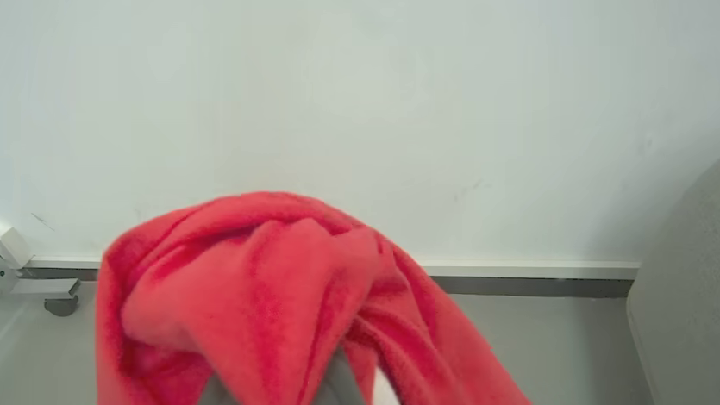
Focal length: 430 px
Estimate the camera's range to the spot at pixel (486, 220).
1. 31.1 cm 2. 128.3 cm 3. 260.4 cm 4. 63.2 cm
4.
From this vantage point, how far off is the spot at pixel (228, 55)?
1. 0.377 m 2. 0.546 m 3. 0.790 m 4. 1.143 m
2.
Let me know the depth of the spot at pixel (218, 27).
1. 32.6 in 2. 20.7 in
2.
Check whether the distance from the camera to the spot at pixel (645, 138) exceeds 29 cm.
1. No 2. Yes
2.
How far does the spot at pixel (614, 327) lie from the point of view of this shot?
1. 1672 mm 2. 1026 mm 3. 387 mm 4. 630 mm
4.
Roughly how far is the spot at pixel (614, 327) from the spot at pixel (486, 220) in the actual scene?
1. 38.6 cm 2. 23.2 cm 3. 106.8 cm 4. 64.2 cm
2.
